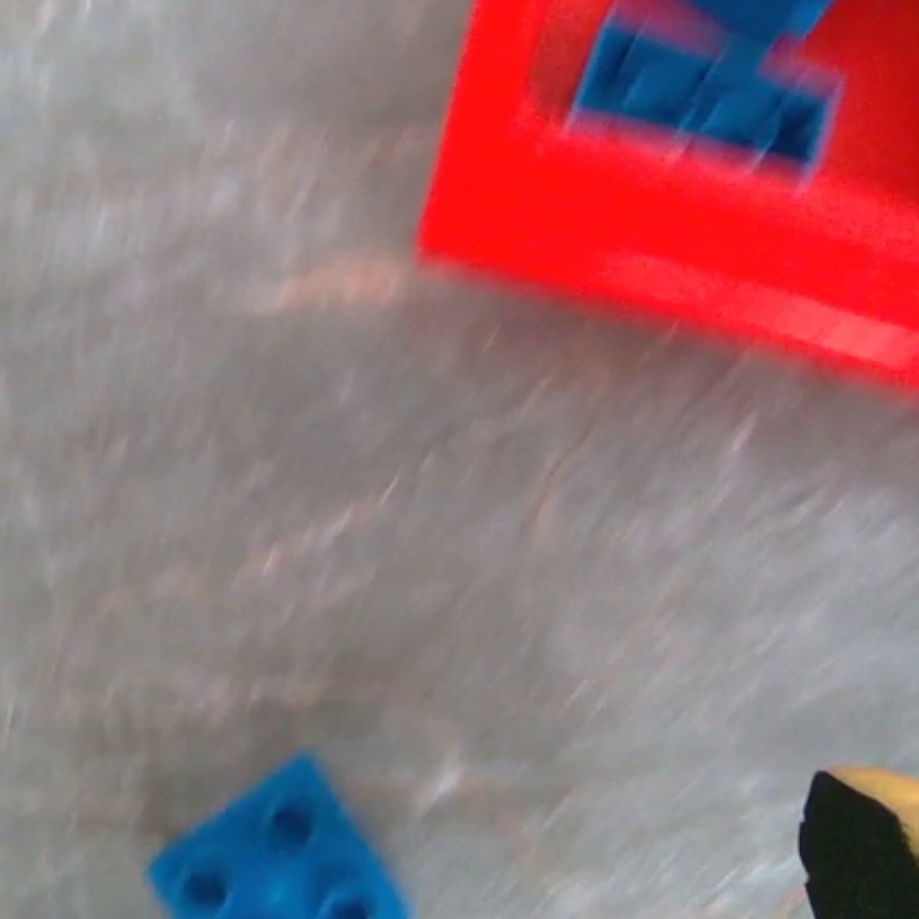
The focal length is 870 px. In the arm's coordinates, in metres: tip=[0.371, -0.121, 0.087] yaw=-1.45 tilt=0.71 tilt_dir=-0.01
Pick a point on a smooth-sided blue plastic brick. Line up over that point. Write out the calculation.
Smooth-sided blue plastic brick: at (275, 891)
Where the gripper would land: (339, 784)
Gap right in the image ~ -0.011 m
Gap up in the image ~ -0.016 m
Image right, in the arm's axes = (cos(yaw), sin(yaw)) = (cos(-1.45), sin(-1.45)) = (0.121, -0.993)
Image up, in the arm's axes = (-sin(yaw), cos(yaw)) = (0.993, 0.121)
Move = gap right * image right + gap up * image up = -0.011 * (0.121, -0.993) + (-0.016) * (0.993, 0.121) = (-0.017, 0.009) m
Goal = tip + move = (0.371, -0.121) + (-0.017, 0.009) = (0.354, -0.112) m
Length of the move = sqrt((-0.017)**2 + 0.009**2) = 0.019 m
Lined up already (within 0.02 m)? 0.019 < 0.02, so yes
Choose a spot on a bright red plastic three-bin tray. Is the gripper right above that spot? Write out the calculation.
Bright red plastic three-bin tray: at (911, 266)
Where the gripper would land: (339, 784)
Gap right in the image ~ 0.091 m
Gap up in the image ~ 0.081 m
Image right, in the arm's axes = (cos(yaw), sin(yaw)) = (cos(-1.45), sin(-1.45)) = (0.121, -0.993)
Image up, in the arm's axes = (-sin(yaw), cos(yaw)) = (0.993, 0.121)
Move = gap right * image right + gap up * image up = 0.091 * (0.121, -0.993) + 0.081 * (0.993, 0.121) = (0.091, -0.081) m
Goal = tip + move = (0.371, -0.121) + (0.091, -0.081) = (0.462, -0.202) m
Length of the move = sqrt(0.091**2 + (-0.081)**2) = 0.122 m
Lined up (within 0.02 m)? 0.122 >= 0.02, so no
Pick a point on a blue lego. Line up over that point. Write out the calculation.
Blue lego: at (645, 78)
Where the gripper would land: (339, 784)
Gap right in the image ~ 0.059 m
Gap up in the image ~ 0.129 m
Image right, in the arm's axes = (cos(yaw), sin(yaw)) = (cos(-1.45), sin(-1.45)) = (0.121, -0.993)
Image up, in the arm's axes = (-sin(yaw), cos(yaw)) = (0.993, 0.121)
Move = gap right * image right + gap up * image up = 0.059 * (0.121, -0.993) + 0.129 * (0.993, 0.121) = (0.135, -0.043) m
Goal = tip + move = (0.371, -0.121) + (0.135, -0.043) = (0.506, -0.164) m
Length of the move = sqrt(0.135**2 + (-0.043)**2) = 0.142 m
Lined up already (within 0.02 m)? 0.142 >= 0.02, so no
